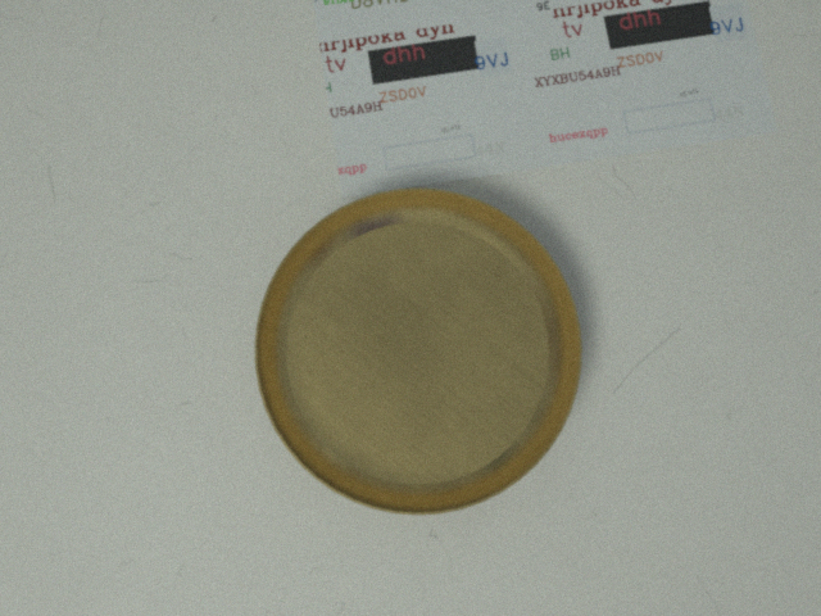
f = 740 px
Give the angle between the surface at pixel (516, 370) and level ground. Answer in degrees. 0°.
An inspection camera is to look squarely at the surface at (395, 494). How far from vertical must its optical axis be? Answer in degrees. 51°.
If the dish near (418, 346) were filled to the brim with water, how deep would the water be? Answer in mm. 19 millimetres.
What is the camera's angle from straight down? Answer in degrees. 8°.
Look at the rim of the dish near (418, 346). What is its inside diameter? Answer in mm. 137 millimetres.
